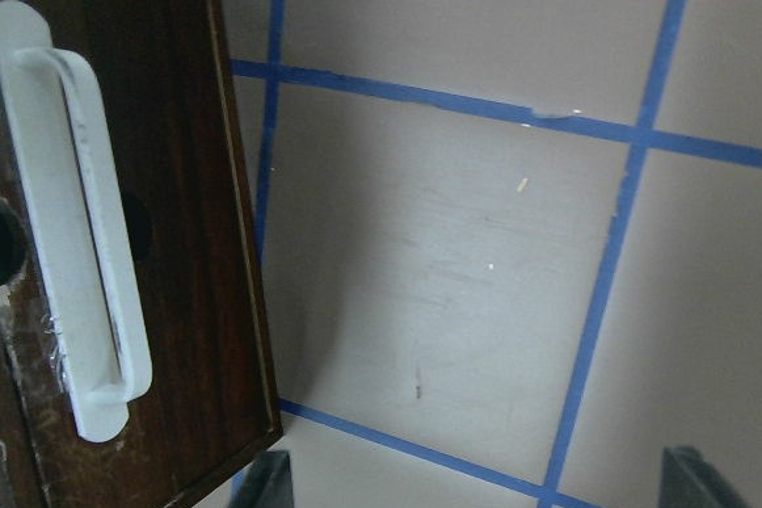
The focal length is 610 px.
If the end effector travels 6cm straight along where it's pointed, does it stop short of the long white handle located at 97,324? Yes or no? yes
